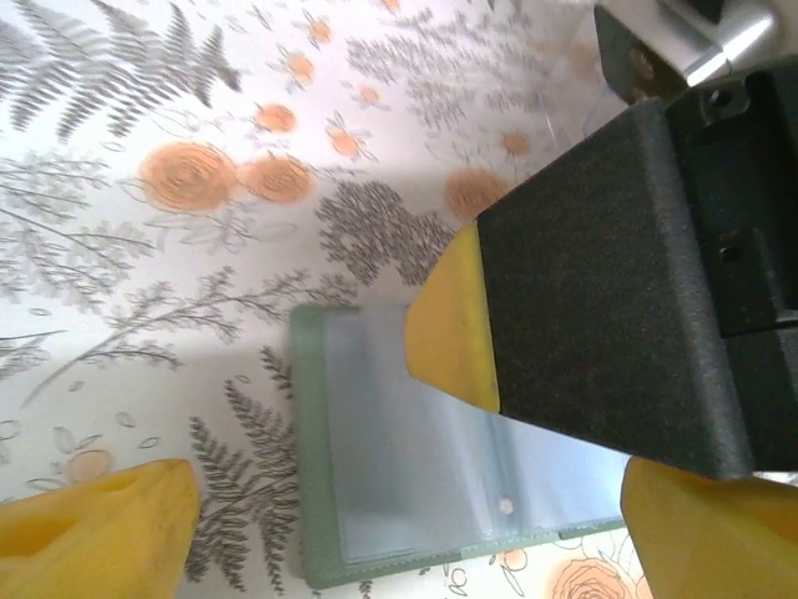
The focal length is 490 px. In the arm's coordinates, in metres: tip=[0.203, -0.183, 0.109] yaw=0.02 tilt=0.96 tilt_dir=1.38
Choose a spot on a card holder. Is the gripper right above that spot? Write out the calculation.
Card holder: at (417, 479)
Going straight down, the gripper lands at: (338, 513)
Gap right in the picture ~ 0.030 m
Gap up in the picture ~ 0.013 m
Picture right, in the arm's axes = (cos(yaw), sin(yaw)) = (cos(0.02), sin(0.02)) = (1.000, 0.020)
Picture up, in the arm's axes = (-sin(yaw), cos(yaw)) = (-0.020, 1.000)
Move = gap right * picture right + gap up * picture up = 0.030 * (1.000, 0.020) + 0.013 * (-0.020, 1.000) = (0.030, 0.014) m
New position = tip + move = (0.203, -0.183) + (0.030, 0.014) = (0.233, -0.169) m
Length of the move = sqrt(0.030**2 + 0.014**2) = 0.033 m
Lined up (within 0.02 m)? 0.033 >= 0.02, so no
